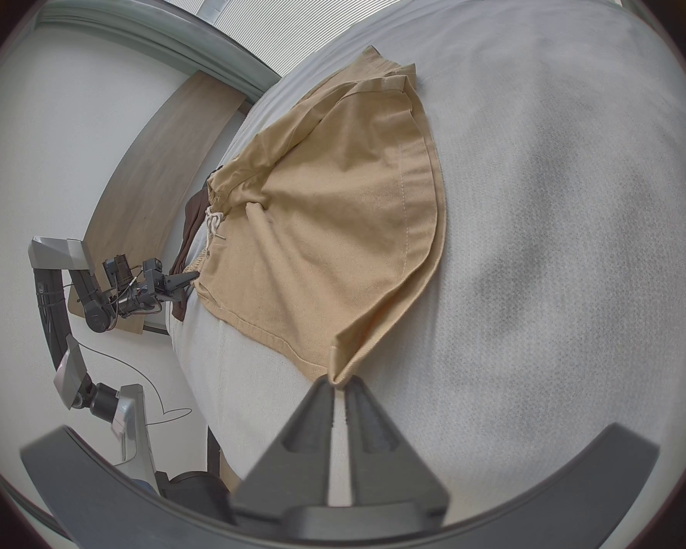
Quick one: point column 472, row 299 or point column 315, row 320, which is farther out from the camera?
Point column 315, row 320.

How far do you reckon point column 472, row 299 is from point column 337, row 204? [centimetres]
10.9 centimeters.

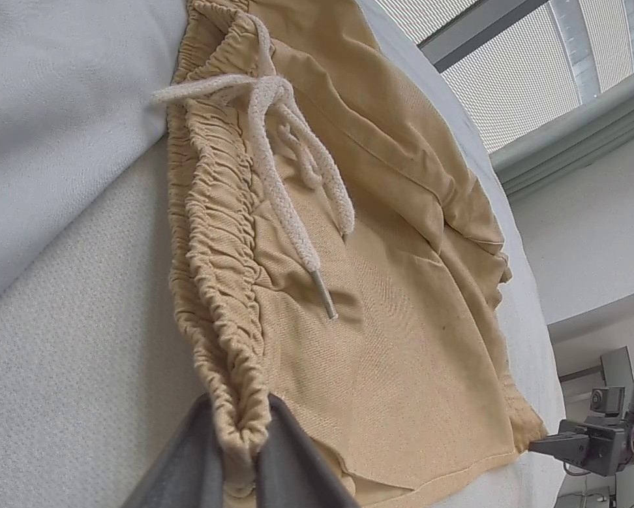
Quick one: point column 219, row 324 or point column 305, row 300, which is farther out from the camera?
Point column 305, row 300.

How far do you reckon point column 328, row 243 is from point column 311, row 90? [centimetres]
8.5 centimeters.

